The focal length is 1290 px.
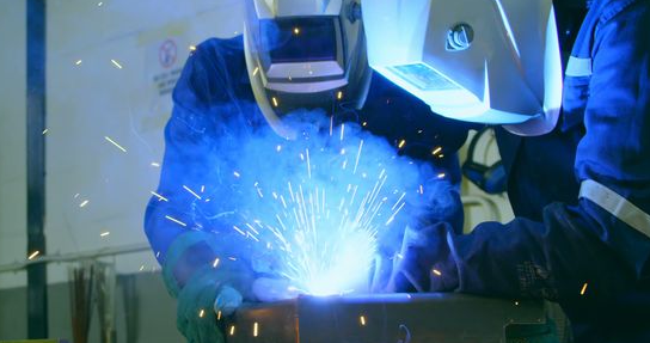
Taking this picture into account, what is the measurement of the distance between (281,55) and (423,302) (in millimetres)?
357

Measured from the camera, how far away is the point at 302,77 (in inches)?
63.8

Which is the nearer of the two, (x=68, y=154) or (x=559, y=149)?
(x=559, y=149)

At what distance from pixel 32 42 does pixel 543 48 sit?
436cm

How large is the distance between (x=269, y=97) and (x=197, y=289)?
0.28m

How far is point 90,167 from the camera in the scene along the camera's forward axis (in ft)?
17.5

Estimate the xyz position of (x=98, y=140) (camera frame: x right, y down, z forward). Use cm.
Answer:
(-93, -13, 531)

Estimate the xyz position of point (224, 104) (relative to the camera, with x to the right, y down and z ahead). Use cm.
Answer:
(-16, -11, 211)

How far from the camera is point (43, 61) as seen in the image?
5.63 metres

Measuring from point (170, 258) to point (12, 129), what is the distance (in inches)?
164

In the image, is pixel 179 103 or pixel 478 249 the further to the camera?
pixel 179 103

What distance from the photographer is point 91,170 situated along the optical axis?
17.4ft

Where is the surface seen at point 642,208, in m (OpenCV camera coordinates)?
(0.39, 0.05, 1.60)

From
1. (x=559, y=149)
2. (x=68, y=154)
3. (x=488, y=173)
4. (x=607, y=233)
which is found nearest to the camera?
(x=607, y=233)

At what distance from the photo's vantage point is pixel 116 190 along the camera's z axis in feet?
17.2

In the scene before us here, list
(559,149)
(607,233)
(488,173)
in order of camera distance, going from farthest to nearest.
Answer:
1. (488,173)
2. (559,149)
3. (607,233)

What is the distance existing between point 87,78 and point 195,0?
77 cm

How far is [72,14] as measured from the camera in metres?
5.53

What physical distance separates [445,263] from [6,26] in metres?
4.63

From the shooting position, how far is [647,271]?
1728 millimetres

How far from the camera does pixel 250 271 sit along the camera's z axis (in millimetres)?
1821

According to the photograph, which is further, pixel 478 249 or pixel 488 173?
pixel 488 173

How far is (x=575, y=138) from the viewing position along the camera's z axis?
1860 mm
